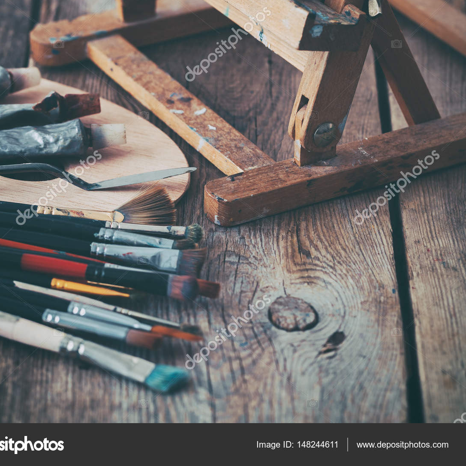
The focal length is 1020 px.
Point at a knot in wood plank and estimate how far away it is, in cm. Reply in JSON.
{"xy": [293, 314], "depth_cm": 53.3}
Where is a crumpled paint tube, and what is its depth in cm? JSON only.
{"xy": [28, 142], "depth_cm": 60.0}
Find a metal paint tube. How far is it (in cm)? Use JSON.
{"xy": [10, 115], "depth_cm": 61.8}
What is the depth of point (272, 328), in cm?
52.6
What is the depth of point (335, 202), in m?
0.609
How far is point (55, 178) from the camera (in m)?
0.599
